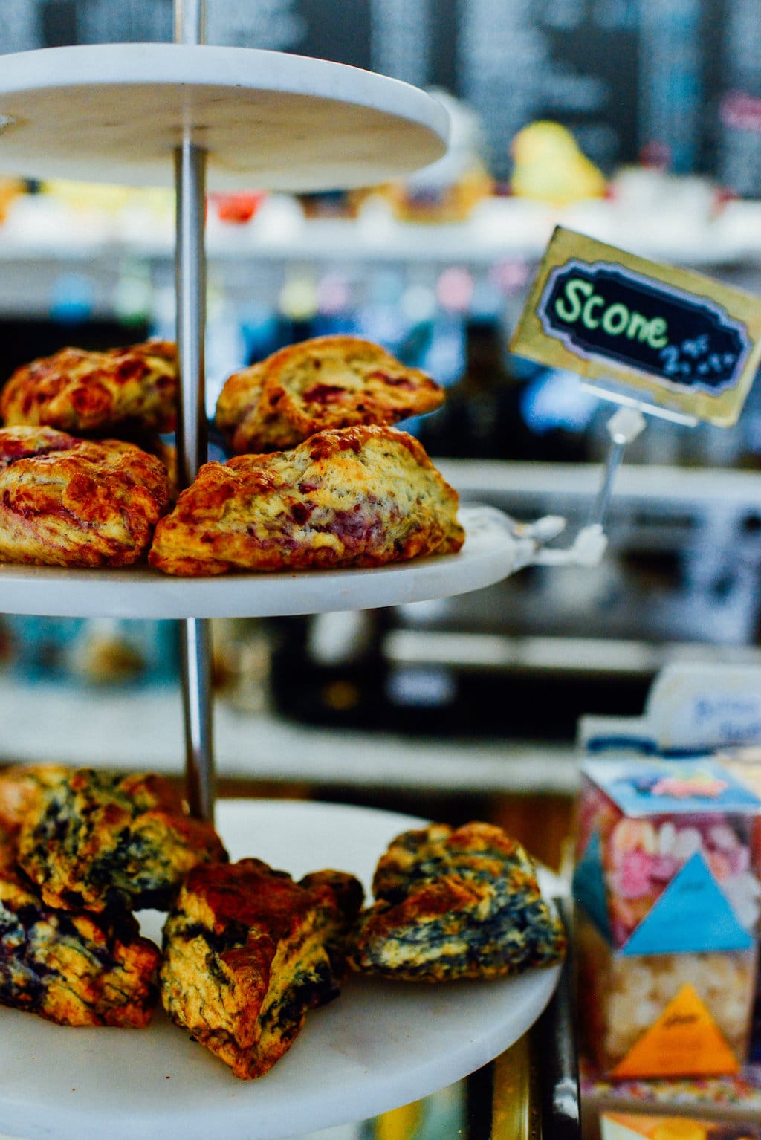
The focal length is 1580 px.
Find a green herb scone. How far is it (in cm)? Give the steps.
Pixel: (254, 956)
Edge pixels: (202, 1043), (316, 872)
Span in the image = √((316 - 202)² + (1043 - 872)²) = 206 px
Physical span ≈ 7.5 cm
Distance from the camera = focal length × physical span / span in the image = 1580 × 7.5 / 206 = 57.5 cm
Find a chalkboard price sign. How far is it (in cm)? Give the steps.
Pixel: (643, 324)
Edge pixels: (545, 292), (743, 360)
Span in the image = √((743 - 545)² + (360 - 292)²) = 209 px
Physical span ≈ 8.6 cm
Distance from the camera = focal length × physical span / span in the image = 1580 × 8.6 / 209 = 65.0 cm
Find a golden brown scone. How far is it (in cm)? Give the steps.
Pixel: (312, 508)
Edge pixels: (157, 529), (451, 488)
Span in the image = √((451 - 157)² + (529 - 488)²) = 297 px
Physical span ≈ 10.6 cm
Distance from the camera = focal length × physical span / span in the image = 1580 × 10.6 / 297 = 56.4 cm
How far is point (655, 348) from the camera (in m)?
0.652
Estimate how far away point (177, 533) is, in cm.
55.1
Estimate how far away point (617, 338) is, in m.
0.649
